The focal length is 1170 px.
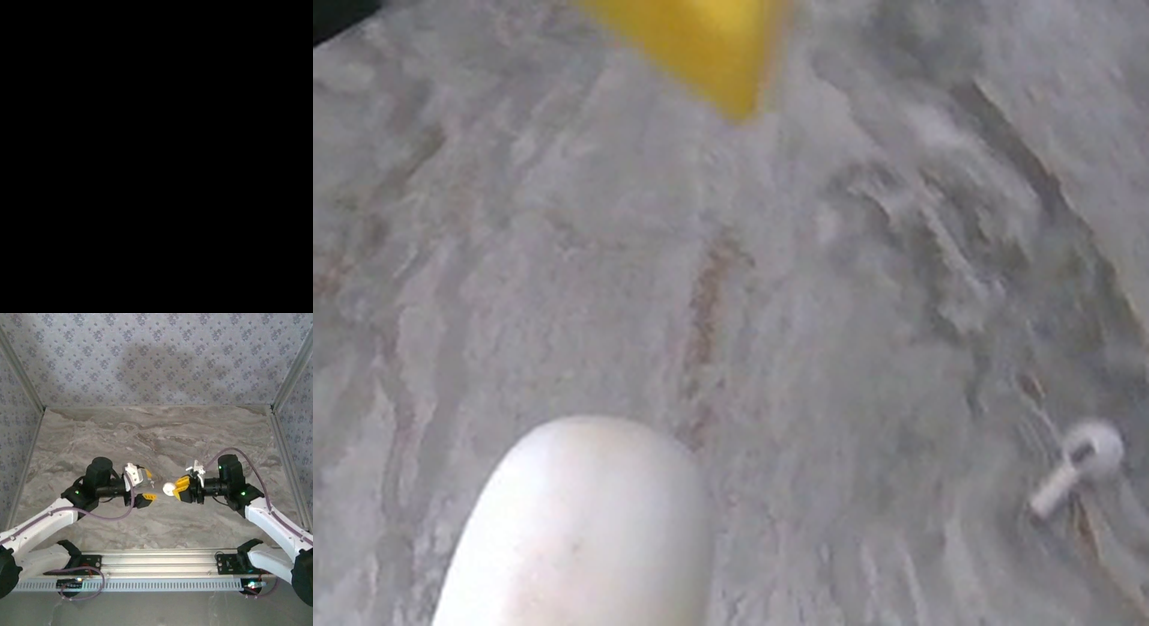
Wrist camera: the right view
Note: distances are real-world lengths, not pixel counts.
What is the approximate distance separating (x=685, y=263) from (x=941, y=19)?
0.566 feet

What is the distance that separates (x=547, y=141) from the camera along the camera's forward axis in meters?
0.530

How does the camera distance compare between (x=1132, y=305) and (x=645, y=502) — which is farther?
(x=1132, y=305)

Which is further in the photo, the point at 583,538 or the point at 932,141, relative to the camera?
the point at 932,141

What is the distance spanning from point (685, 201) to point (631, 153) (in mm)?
46

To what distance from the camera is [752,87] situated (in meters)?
0.141

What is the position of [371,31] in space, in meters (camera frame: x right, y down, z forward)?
(-0.209, -0.165, 0.659)

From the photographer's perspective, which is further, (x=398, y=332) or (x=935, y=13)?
(x=935, y=13)

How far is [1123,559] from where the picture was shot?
1.062 ft

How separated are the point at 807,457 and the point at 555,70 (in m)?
0.287

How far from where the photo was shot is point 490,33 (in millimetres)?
619

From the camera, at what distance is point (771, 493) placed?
1.185ft

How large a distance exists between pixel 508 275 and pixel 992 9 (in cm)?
23.6

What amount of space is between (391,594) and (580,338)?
4.66 inches

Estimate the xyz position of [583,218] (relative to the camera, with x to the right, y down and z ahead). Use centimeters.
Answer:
(-6.2, -3.9, 48.1)

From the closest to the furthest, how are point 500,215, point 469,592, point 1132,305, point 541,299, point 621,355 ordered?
point 469,592, point 1132,305, point 621,355, point 541,299, point 500,215

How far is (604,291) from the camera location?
1.465 ft

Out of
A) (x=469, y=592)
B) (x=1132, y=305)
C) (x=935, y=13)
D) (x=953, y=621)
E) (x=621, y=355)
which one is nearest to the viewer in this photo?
(x=469, y=592)

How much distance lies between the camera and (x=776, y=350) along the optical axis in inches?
15.89

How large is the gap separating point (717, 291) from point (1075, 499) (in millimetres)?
148

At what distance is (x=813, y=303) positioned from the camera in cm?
41.7

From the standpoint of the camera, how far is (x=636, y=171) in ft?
1.628

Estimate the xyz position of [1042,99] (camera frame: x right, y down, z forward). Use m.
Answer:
(0.116, -0.081, 0.470)
